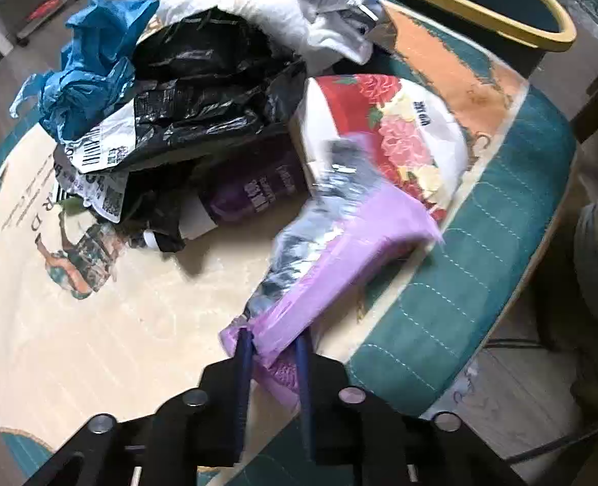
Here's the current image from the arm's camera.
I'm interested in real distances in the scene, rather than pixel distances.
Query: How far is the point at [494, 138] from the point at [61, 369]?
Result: 12.2 inches
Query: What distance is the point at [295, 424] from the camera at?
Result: 5.0 inches
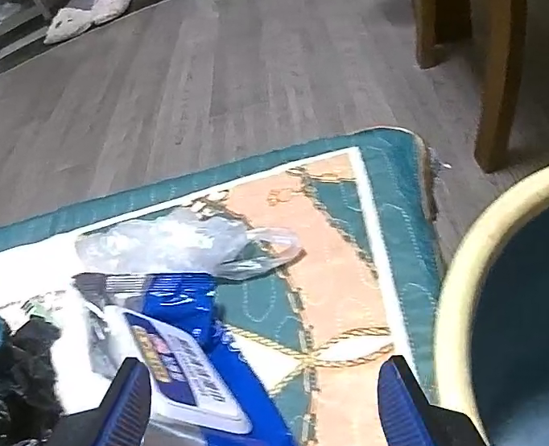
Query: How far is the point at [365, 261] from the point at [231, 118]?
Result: 25.8 inches
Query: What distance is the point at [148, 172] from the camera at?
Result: 33.9 inches
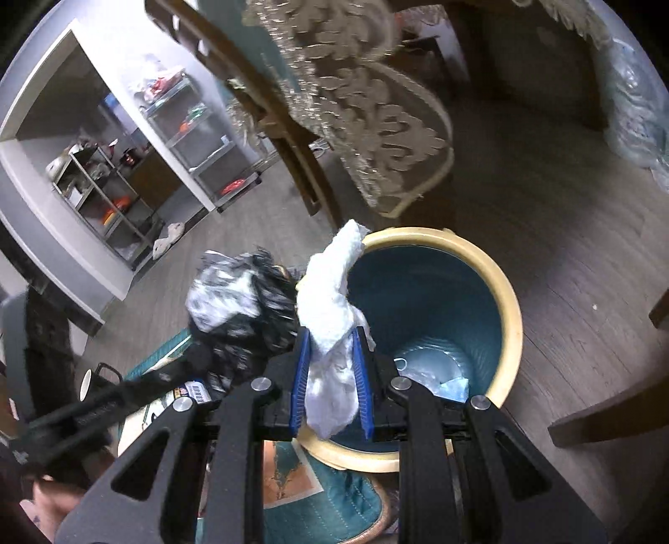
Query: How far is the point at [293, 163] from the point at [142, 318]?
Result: 47.4 inches
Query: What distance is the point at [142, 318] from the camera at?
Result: 46.3 inches
